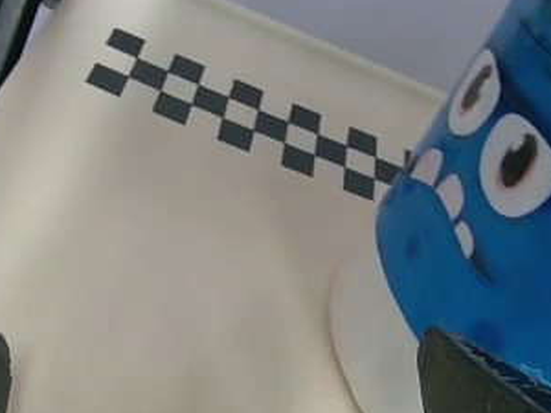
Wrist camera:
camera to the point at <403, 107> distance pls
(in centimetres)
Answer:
31.3
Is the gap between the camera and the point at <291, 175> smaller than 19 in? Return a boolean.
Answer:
true
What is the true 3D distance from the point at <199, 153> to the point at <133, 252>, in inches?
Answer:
2.1
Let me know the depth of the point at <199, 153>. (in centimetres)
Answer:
24.5
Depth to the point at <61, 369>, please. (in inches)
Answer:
6.6
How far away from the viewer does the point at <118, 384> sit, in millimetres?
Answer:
172
